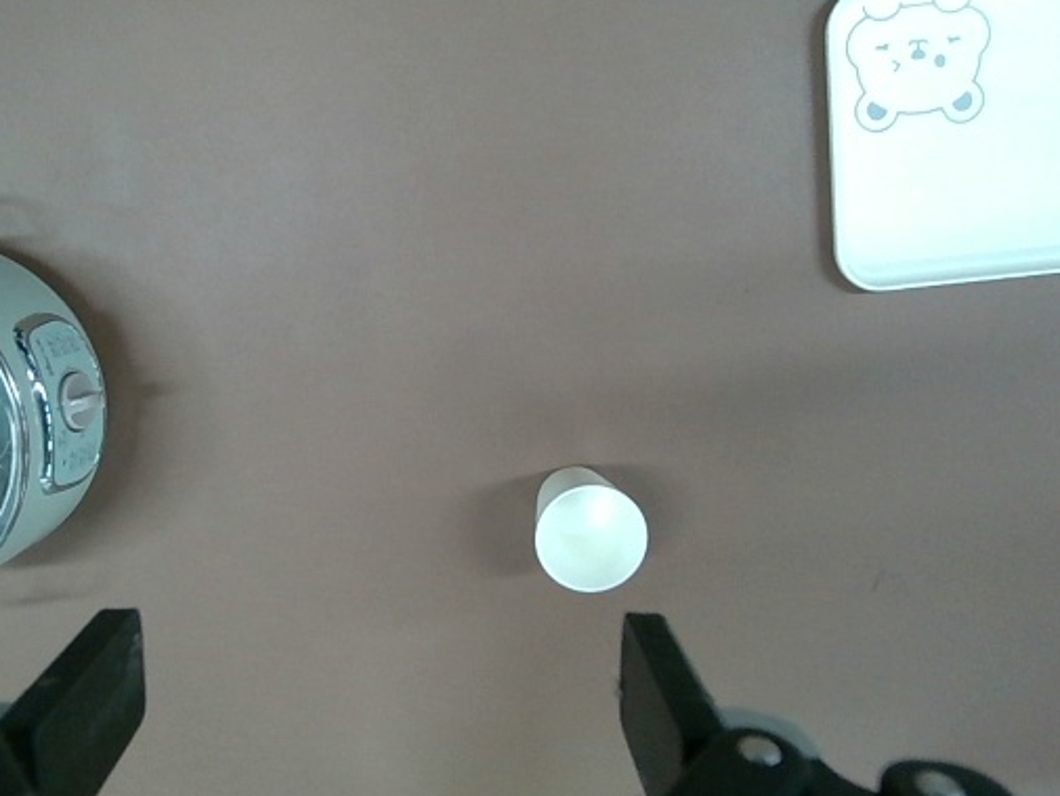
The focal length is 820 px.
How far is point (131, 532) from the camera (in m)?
0.657
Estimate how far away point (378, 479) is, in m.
0.645
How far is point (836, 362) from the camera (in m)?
0.621
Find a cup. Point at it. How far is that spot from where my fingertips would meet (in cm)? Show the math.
Where the fingertips would meet: pixel (381, 657), depth ≈ 16.4 cm
Cup: pixel (590, 534), depth ≈ 55.6 cm
Ahead = object depth − fingertip depth = 55.6 − 16.4 = 39.2 cm
Right of the fingertips ≈ 11.8 cm
Down from the fingertips ≈ 6.4 cm
Straight-line distance = √(ahead² + right² + down²) = √(39.2² + 11.8² + 6.4²) = 41.4 cm
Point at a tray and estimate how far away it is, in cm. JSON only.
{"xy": [960, 72], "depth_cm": 58.8}
